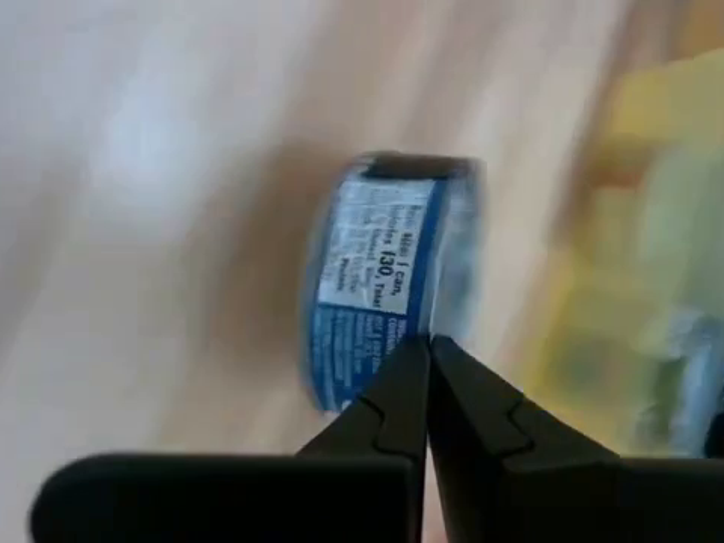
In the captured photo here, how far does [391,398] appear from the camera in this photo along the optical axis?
0.075 meters

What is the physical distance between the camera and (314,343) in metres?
0.120

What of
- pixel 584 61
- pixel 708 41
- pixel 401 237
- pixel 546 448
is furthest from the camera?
pixel 708 41

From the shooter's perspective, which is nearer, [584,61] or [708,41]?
[584,61]

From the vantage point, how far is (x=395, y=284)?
11.3cm

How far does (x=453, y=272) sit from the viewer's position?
0.449 feet

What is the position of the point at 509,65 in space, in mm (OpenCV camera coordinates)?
(67, -94, 221)

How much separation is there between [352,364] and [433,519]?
0.189 meters

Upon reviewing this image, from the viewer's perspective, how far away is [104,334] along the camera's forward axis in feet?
0.433

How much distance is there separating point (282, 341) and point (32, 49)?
0.345 feet

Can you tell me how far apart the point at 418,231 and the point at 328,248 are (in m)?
0.022

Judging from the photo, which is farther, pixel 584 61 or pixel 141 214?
pixel 584 61

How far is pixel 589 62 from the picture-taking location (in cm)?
26.8

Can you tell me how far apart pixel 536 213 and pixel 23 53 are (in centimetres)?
23.0

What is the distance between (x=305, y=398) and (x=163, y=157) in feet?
0.323

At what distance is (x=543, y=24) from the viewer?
232 mm

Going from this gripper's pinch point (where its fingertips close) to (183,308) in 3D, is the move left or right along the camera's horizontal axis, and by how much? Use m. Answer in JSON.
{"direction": "left", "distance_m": 0.066}

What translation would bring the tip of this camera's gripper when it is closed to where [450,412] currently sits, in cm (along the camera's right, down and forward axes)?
(0.0, 0.4, -2.9)

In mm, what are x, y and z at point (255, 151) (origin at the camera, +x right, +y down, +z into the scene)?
(-32, -36, 149)

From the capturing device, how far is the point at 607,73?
0.931ft

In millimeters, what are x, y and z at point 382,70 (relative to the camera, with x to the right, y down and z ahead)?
(7, -71, 173)

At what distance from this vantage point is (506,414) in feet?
0.228

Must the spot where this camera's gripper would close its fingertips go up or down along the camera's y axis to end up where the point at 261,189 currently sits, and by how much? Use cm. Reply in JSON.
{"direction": "up", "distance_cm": 4.4}

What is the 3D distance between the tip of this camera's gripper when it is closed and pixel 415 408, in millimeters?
38

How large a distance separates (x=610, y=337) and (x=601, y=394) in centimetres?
3.3

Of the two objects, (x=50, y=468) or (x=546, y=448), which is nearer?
(x=546, y=448)

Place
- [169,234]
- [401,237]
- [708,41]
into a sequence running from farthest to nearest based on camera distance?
[708,41]
[169,234]
[401,237]
